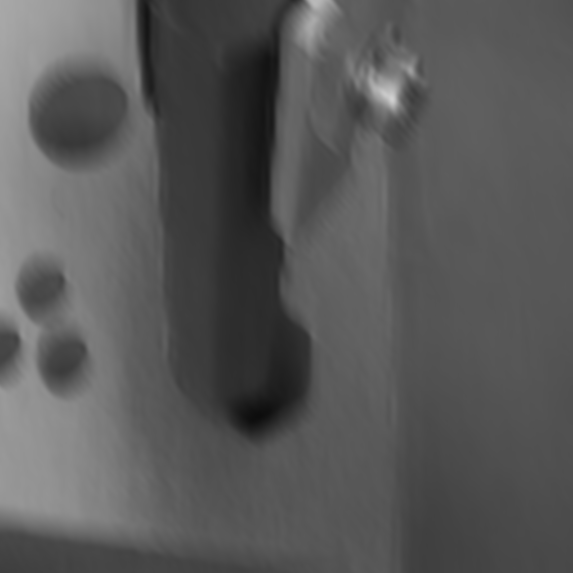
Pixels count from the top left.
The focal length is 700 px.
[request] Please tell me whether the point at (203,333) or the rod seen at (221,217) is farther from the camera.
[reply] The point at (203,333)
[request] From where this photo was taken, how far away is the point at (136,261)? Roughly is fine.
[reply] 22cm
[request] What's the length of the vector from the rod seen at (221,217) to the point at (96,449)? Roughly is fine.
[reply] 8cm
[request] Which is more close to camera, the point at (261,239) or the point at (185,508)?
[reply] The point at (261,239)
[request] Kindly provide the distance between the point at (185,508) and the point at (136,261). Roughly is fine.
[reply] 6cm
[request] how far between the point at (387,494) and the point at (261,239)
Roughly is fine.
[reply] 7cm
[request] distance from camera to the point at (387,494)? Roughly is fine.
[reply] 19cm
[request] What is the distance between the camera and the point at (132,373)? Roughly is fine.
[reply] 20cm
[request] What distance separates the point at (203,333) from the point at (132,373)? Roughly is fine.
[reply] 4cm
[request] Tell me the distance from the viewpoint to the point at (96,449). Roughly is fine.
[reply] 19cm
